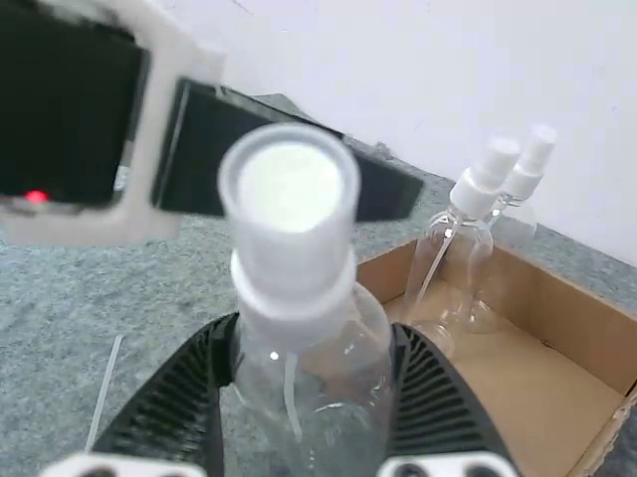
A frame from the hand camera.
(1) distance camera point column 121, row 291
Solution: 32.1 centimeters
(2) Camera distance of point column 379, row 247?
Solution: 41.1 centimeters
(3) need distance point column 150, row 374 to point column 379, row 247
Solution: 22.3 centimeters
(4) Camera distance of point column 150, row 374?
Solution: 26.5 centimeters
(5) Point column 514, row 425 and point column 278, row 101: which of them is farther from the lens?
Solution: point column 278, row 101
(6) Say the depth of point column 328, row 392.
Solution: 11.4 centimeters
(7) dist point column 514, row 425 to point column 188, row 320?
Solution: 21.4 centimeters
